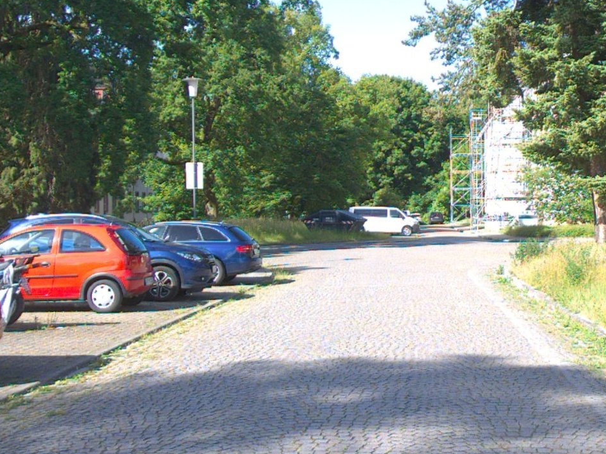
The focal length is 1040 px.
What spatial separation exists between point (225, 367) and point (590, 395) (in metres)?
3.76

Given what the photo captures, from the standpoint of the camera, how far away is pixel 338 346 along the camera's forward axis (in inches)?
468

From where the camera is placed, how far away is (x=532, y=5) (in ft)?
109

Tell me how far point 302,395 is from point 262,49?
6755cm

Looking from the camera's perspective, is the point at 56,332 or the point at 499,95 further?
the point at 499,95

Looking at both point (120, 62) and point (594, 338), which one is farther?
point (120, 62)

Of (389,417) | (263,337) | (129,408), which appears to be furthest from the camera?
(263,337)

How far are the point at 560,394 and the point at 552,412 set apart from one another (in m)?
0.87

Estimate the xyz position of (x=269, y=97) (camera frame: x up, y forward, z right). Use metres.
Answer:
(8.77, 74.28, -2.32)

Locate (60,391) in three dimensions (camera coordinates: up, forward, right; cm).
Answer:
(-145, 1002, -223)

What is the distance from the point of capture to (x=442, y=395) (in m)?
8.70

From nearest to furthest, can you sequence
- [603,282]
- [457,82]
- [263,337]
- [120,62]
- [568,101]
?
1. [263,337]
2. [603,282]
3. [568,101]
4. [457,82]
5. [120,62]

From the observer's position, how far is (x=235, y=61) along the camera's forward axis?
73713 mm

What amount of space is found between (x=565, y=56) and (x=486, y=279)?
417 inches

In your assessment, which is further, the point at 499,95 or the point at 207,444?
the point at 499,95

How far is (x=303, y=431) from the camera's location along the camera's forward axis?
7.47m

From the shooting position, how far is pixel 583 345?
1256 cm

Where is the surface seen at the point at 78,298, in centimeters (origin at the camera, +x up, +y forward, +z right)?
(-114, 1799, -371)

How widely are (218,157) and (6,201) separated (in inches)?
735

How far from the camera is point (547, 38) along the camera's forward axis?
3060 cm

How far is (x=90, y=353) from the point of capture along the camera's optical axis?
1272cm

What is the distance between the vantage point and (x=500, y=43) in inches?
1258

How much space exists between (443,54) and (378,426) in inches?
1141
